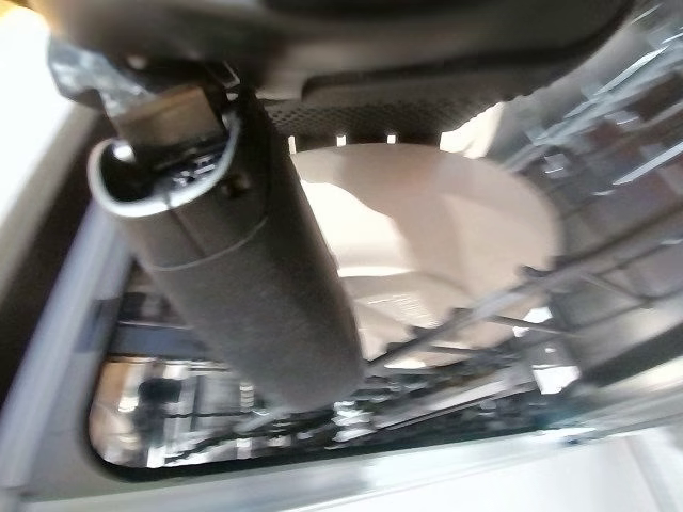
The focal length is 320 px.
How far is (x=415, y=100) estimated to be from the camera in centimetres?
6.5

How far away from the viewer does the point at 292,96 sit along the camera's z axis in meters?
0.06

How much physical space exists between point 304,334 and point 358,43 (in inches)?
2.09

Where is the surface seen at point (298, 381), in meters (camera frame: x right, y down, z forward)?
(-0.010, 0.028, 0.078)

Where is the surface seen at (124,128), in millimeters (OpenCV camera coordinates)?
(-32, -21, 48)

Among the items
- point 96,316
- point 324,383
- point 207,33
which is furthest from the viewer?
point 96,316

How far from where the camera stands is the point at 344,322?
0.08 m

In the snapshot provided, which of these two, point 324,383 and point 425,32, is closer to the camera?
point 425,32

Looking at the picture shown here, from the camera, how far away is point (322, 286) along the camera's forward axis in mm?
69

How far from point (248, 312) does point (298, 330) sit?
0.039 ft

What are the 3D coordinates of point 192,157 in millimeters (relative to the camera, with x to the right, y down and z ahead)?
(-23, -17, 49)

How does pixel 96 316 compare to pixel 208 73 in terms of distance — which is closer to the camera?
pixel 208 73

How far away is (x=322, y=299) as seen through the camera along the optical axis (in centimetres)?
6.9

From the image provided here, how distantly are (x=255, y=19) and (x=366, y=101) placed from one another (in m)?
0.03

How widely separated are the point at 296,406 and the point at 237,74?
78 mm

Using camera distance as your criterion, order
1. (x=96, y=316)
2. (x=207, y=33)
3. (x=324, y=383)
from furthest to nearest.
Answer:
(x=96, y=316)
(x=324, y=383)
(x=207, y=33)

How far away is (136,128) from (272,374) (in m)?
0.06

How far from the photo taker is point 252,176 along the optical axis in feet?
0.16

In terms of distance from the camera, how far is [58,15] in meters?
0.04

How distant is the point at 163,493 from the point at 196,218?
0.17m

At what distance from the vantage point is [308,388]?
81 mm

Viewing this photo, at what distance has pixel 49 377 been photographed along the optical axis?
0.14 metres
